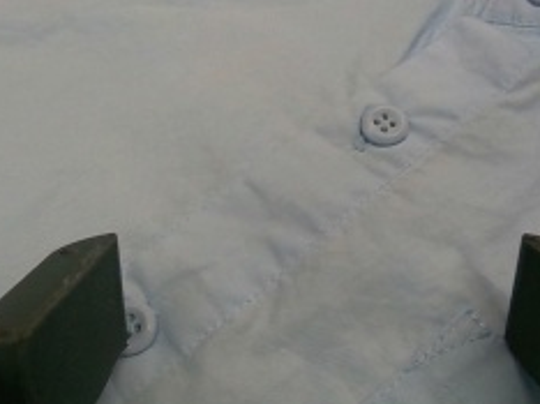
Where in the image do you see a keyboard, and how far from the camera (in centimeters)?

not in frame

Give a pixel on a white button, and its distance along the optical axis in centimeters.

(384, 121), 12.0 cm

